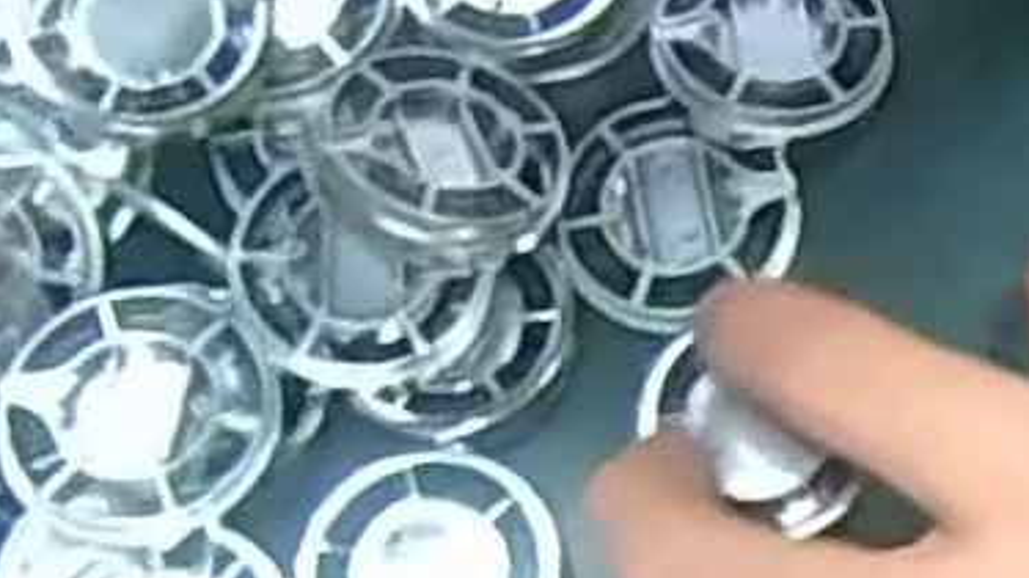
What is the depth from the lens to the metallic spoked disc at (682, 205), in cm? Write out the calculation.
Edge pixels: (561, 216), (804, 216)
Actual size parallel to the image plane: about 3.9 cm
Size in pixels = 804 - 561 = 243 px
Focal length: about 2060 px
Depth = focal length * actual size / size in pixels = 2060 * 3.9 / 243 = 33.1 cm
